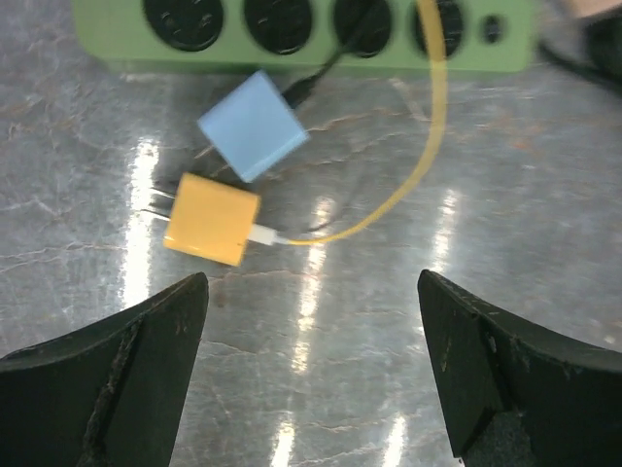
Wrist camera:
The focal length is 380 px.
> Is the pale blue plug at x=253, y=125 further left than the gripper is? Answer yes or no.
yes
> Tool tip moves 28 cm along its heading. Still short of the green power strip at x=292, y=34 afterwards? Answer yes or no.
no
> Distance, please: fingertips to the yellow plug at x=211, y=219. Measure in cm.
8.0 cm
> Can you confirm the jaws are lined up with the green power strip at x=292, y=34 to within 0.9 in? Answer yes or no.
no
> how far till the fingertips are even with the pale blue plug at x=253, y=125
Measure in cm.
8.6 cm
